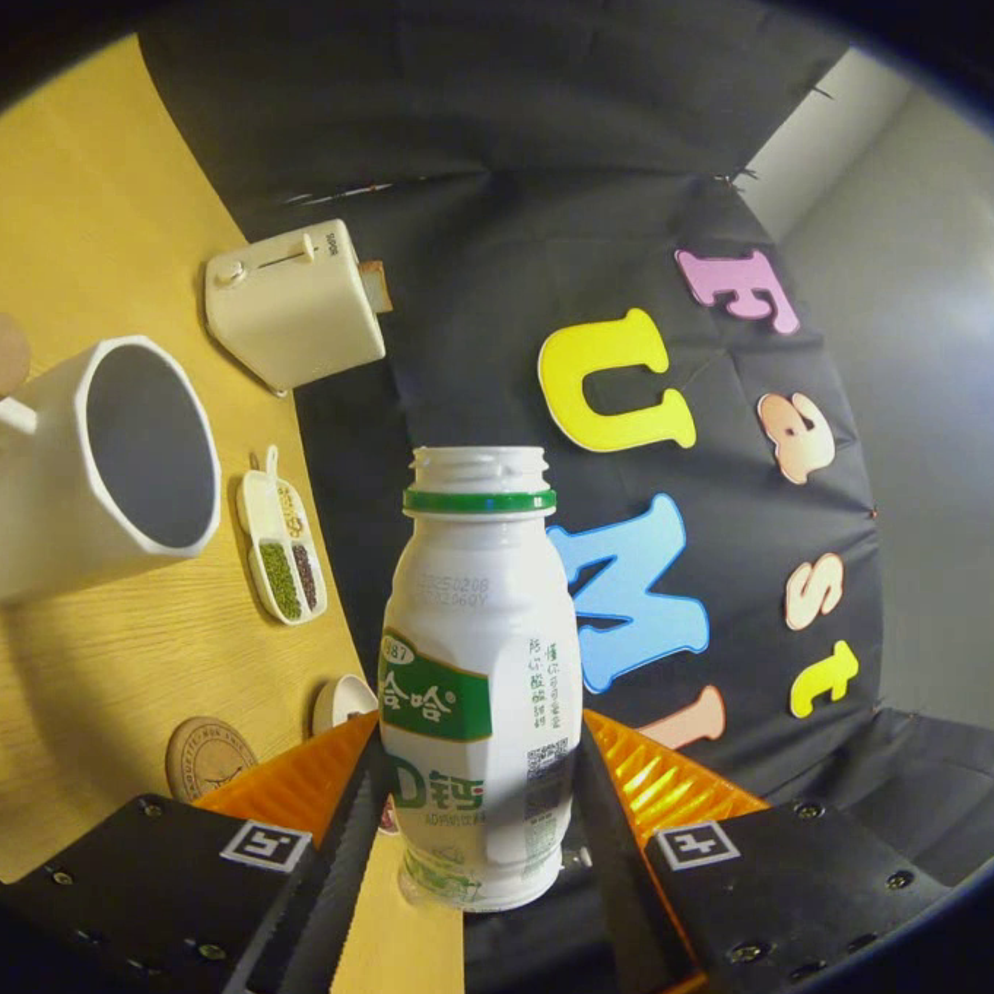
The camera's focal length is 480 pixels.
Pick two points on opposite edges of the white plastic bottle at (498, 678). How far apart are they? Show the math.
Physical size ≈ 5.0 cm
Opposite edges: (378, 678), (580, 678)
Size in pixels = 580 - 378 = 202 px
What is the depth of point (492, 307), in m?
0.945
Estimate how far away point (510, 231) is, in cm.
98.3
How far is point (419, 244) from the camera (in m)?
0.945
